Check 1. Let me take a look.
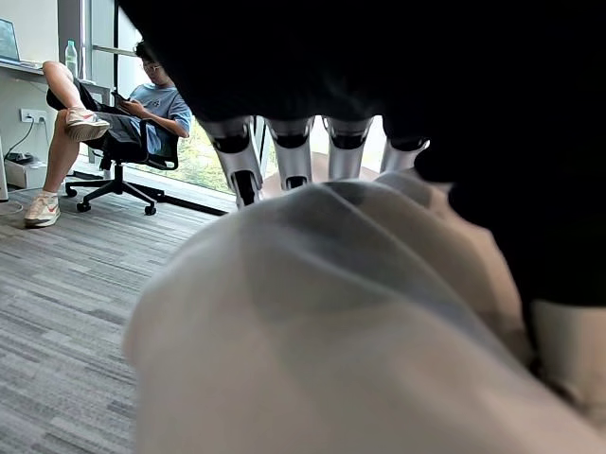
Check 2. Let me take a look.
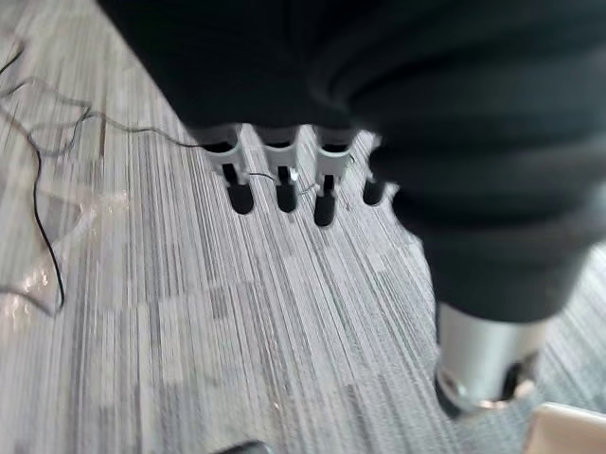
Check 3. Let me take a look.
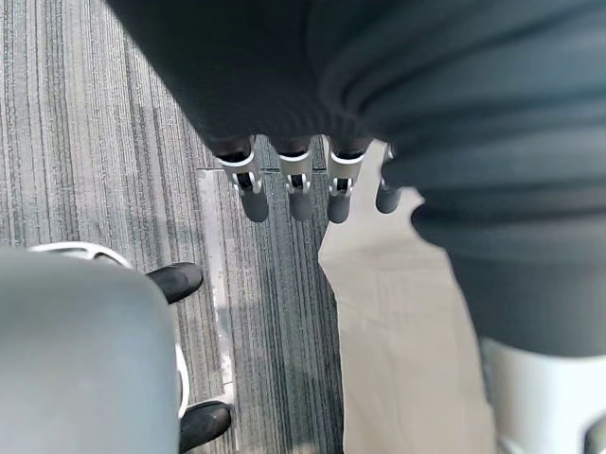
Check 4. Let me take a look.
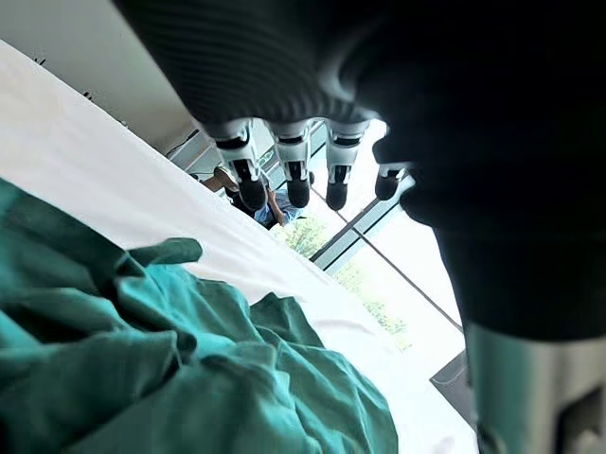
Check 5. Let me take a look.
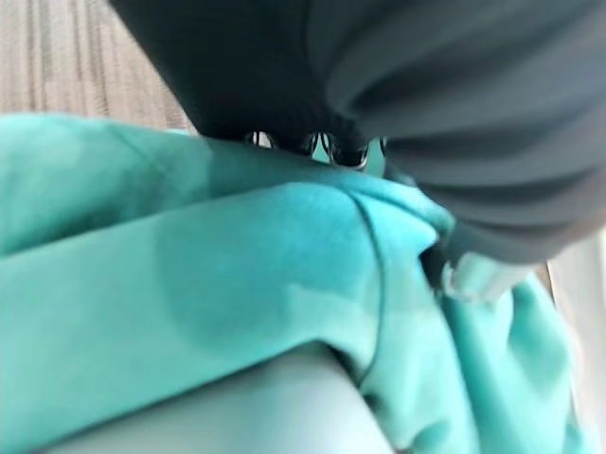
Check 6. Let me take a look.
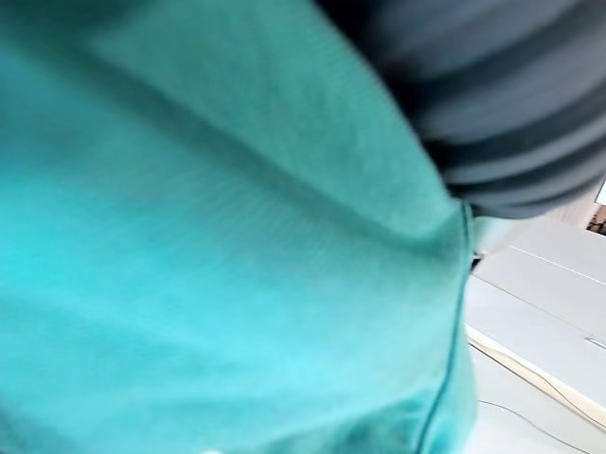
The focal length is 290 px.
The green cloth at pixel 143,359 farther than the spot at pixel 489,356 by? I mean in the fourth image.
41 millimeters
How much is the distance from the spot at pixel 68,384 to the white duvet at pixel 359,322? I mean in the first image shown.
1124 millimeters
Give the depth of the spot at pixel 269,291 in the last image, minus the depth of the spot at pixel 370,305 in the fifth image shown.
-20 millimeters
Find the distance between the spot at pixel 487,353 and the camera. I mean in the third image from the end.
69 millimeters
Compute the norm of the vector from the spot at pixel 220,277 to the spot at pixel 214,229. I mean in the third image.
95 millimeters
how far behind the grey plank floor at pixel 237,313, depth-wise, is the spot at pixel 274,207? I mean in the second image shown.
151 millimeters
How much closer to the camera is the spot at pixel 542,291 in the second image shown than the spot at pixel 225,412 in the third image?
454 millimeters
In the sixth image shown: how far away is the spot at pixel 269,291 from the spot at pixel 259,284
3 millimeters
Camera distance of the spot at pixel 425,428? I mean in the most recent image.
109 millimeters
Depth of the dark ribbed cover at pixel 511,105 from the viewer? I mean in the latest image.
59 millimeters
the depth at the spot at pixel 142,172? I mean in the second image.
819 millimeters
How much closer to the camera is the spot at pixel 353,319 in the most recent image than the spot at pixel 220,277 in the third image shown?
480 millimeters
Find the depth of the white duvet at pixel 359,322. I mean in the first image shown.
63 millimeters
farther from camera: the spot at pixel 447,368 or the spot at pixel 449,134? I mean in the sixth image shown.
the spot at pixel 447,368
